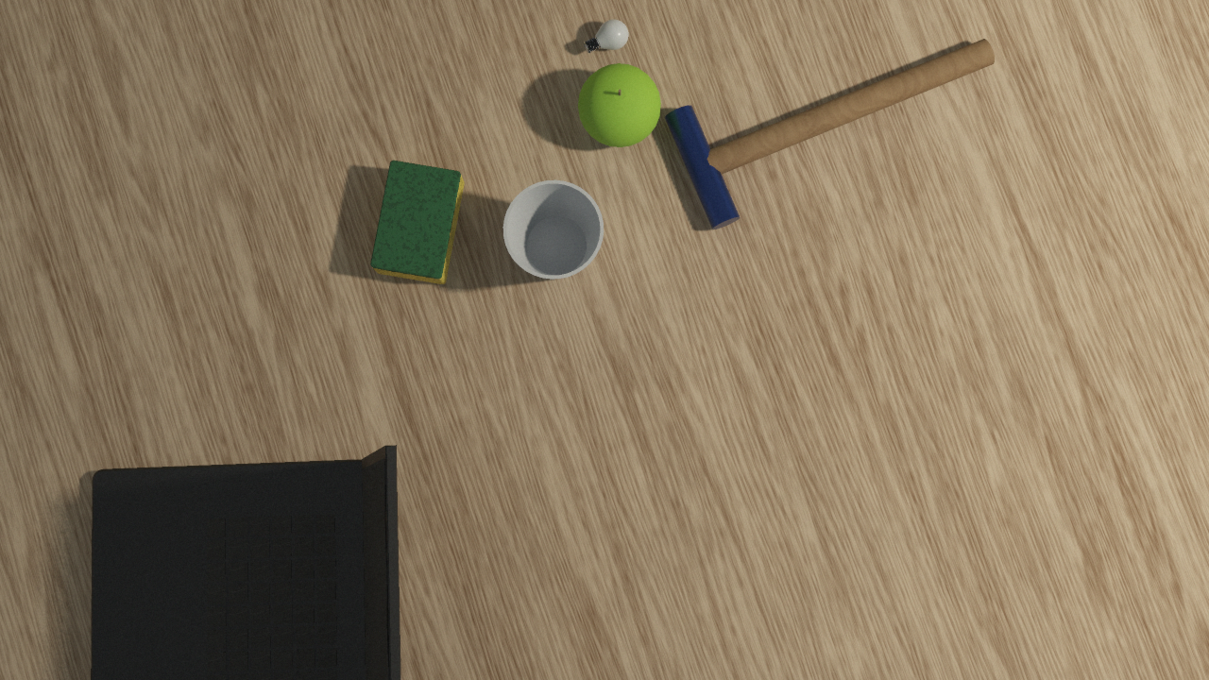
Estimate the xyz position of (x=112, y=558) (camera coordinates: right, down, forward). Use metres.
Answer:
(-0.425, 0.189, 1.204)

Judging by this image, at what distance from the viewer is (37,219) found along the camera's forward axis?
1.25m

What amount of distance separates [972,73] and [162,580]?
84.8cm

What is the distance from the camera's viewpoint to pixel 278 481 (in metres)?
1.21

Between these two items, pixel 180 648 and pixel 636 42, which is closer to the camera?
pixel 180 648

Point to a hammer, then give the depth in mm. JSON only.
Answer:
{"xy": [806, 125], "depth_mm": 1235}

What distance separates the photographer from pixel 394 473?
1003 millimetres

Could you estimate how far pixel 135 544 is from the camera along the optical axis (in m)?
1.21

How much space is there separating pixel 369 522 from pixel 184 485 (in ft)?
0.63

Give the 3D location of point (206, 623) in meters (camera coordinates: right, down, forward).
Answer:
(-0.342, 0.244, 1.197)

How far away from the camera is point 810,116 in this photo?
1236 millimetres

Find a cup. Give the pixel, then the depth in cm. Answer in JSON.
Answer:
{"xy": [553, 229], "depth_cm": 124.6}

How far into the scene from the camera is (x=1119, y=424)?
4.025 feet

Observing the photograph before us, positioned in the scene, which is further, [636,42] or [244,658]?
[636,42]

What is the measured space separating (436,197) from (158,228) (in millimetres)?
258

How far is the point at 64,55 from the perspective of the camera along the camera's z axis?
127.2 centimetres

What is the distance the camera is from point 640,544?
1.22 meters

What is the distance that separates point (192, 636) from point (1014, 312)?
0.77 metres
